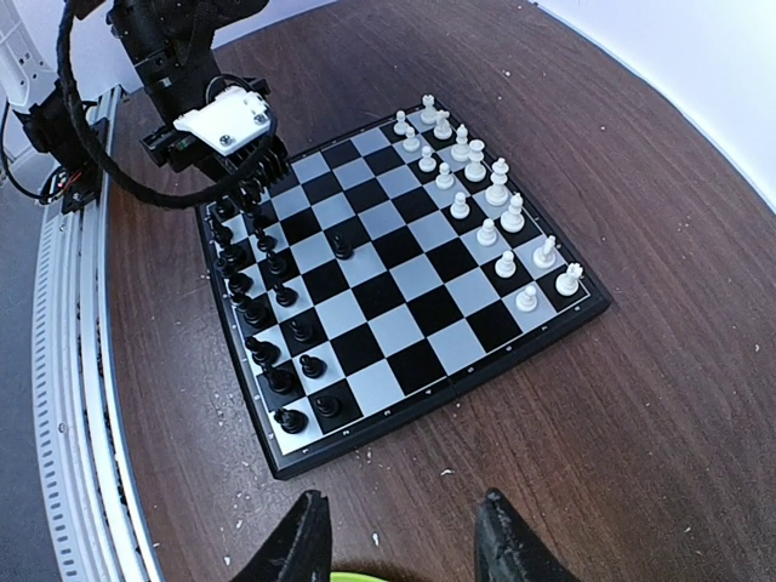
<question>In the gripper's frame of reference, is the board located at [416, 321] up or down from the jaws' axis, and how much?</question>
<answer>down 2.2 inches</answer>
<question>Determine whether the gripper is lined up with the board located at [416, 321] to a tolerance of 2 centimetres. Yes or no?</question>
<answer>no</answer>
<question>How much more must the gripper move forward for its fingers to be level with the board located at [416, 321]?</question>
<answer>about 8.0 inches</answer>
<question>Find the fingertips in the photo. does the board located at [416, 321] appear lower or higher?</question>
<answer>higher</answer>
